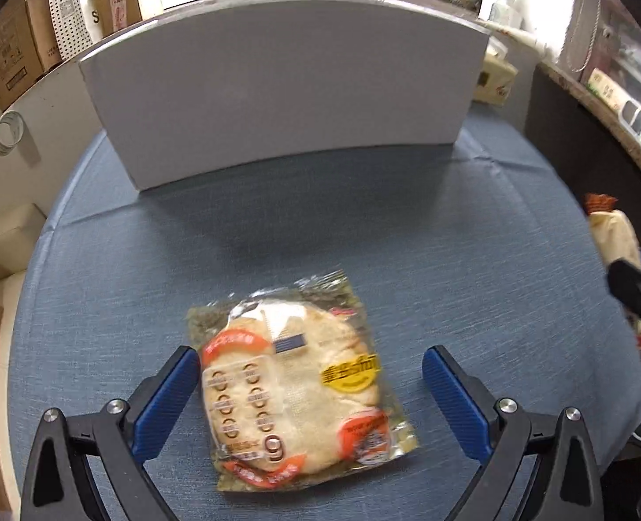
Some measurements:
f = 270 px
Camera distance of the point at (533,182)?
8.2 inches or so.

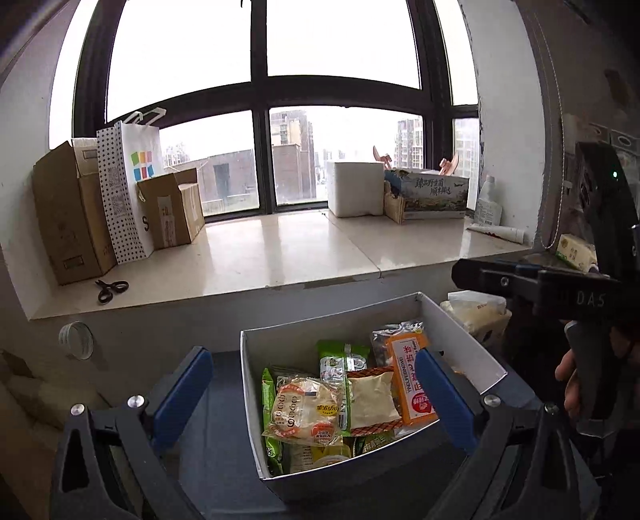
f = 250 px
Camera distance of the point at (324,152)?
33.9 inches or so.

